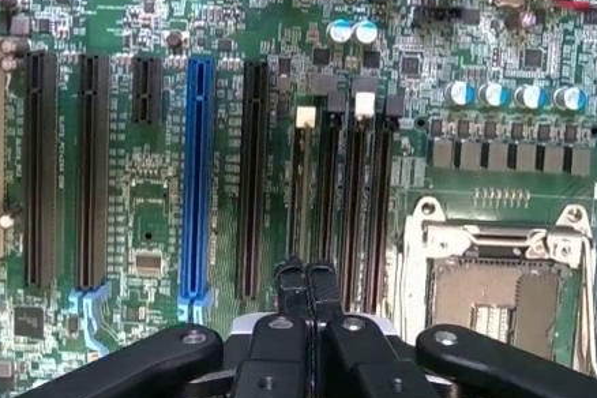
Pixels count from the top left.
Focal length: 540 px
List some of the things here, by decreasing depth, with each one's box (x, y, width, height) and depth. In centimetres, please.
- black PCIe slot: [288, 128, 25, 131]; 20.5 cm
- black PCIe slot: [316, 113, 26, 147]; 20.0 cm
- black PCIe slot: [338, 120, 29, 192]; 20.0 cm
- black PCIe slot: [361, 119, 33, 194]; 19.8 cm
- black PCIe slot: [22, 52, 37, 236]; 19.8 cm
- blue PCIe slot: [179, 57, 36, 263]; 19.8 cm
- black PCIe slot: [75, 55, 35, 235]; 19.5 cm
- black PCIe slot: [236, 61, 33, 237]; 19.4 cm
- black RAM slot: [132, 56, 32, 69]; 19.4 cm
- blue silver capacitor: [327, 19, 25, 26]; 19.2 cm

